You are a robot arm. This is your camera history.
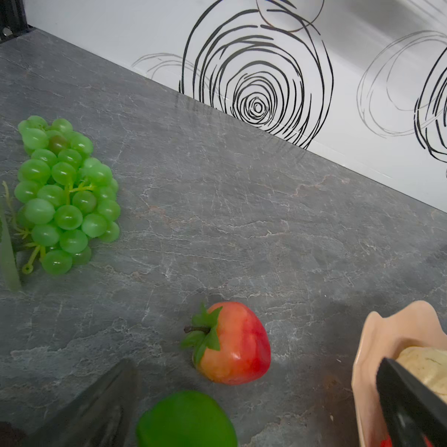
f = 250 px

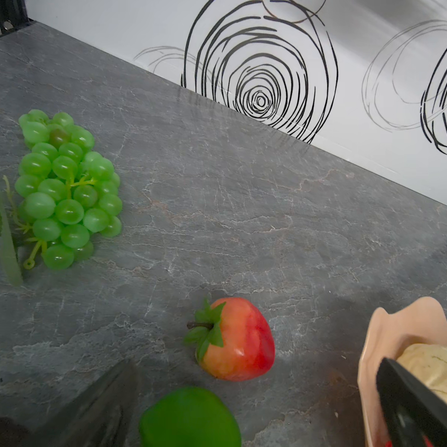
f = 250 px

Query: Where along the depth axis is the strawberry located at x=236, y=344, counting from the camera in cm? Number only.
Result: 18.5
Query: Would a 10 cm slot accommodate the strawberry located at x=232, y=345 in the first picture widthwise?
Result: yes
